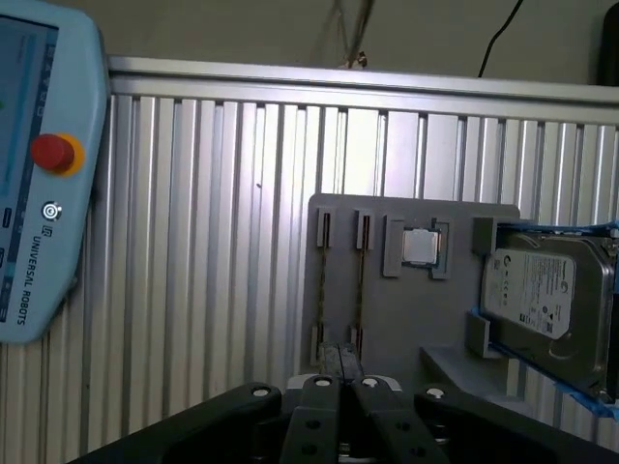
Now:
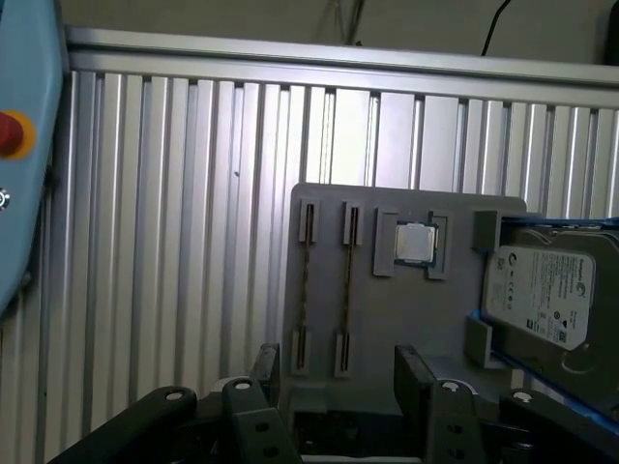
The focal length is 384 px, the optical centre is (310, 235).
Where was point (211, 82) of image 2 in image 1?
[235, 104]
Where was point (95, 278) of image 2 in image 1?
[132, 281]
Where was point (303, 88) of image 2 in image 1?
[318, 108]
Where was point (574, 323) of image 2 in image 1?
[559, 316]
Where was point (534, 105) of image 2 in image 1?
[526, 122]
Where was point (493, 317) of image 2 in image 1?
[491, 312]
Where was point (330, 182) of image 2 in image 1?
[343, 192]
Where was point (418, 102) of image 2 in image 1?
[421, 120]
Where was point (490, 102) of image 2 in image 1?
[487, 119]
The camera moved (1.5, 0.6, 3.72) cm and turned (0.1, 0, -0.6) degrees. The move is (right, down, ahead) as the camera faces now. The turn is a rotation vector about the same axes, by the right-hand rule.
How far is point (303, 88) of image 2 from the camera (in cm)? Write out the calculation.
Match in image 1: (318, 108)
Lens distortion: small
With the camera's turn undone = (318, 108) rotated by (-0.1, 0, 0.6) degrees = (319, 109)
Parallax in y = 109 - 88 = 21 px
Pixels from centre = 109 - 235 = -126 px
Depth = (focal length * move down - pixels from centre * move ahead) / parallax = (384 * 0.6 - (-126) * 3.72) / 21 = (230.4 - (-468.72)) / 21 = 699.12 / 21 = 33.3 cm
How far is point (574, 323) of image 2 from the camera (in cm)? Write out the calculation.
Match in image 1: (559, 316)
Lens distortion: small
With the camera's turn undone = (559, 316) rotated by (-0.1, 0, 0.6) degrees = (558, 319)
Parallax in x = 558 - 574 = -16 px
Pixels from centre = 558 - 310 = 248 px
Depth = (focal length * move right - pixels from centre * move ahead) / parallax = (384 * 1.5 - 248 * 3.72) / (-16) = (576 - 922.56) / (-16) = -346.56 / (-16) = 21.7 cm
